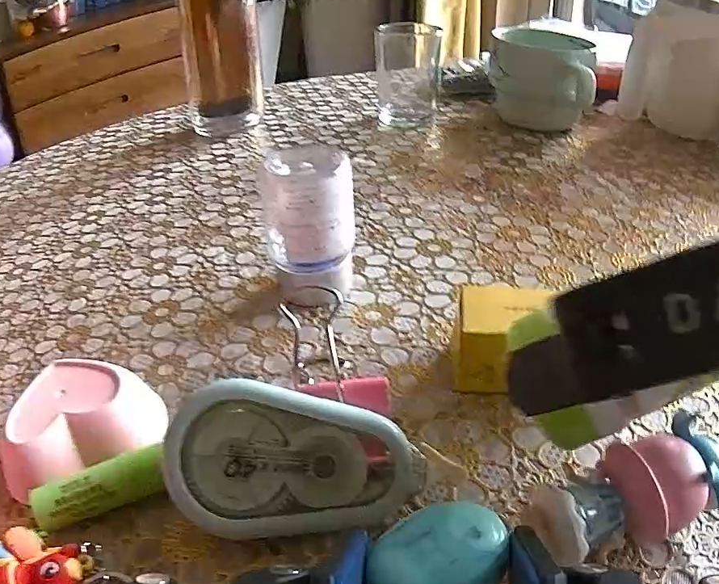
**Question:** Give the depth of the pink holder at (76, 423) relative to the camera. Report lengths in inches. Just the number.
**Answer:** 8.1

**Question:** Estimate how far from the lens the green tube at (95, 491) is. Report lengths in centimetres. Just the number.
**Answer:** 18.7

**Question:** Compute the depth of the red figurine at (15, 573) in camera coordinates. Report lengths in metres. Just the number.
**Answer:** 0.162

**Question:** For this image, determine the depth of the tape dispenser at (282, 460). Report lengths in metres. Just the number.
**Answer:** 0.182

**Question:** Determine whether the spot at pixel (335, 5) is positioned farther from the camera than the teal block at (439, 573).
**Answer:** Yes.

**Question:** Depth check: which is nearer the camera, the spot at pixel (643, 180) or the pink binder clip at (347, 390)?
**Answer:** pink binder clip at (347, 390)

